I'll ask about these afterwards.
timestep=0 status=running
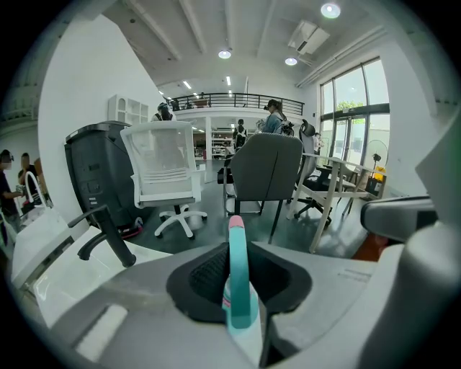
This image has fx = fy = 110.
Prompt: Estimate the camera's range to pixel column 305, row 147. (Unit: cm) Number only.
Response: 100.7

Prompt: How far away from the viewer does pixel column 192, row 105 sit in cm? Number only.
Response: 441.0

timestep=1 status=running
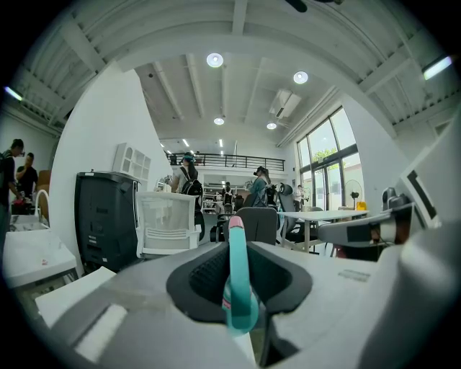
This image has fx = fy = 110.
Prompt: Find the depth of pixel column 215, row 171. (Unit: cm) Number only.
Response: 541.2

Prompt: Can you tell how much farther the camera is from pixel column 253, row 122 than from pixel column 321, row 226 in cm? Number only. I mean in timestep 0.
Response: 428.7

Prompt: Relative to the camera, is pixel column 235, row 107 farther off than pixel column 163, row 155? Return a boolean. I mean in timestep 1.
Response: true

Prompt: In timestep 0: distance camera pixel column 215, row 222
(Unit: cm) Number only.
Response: 106.0

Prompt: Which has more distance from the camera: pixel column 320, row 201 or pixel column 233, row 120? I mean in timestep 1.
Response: pixel column 233, row 120

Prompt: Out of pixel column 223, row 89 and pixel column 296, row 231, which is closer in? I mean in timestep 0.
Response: pixel column 296, row 231

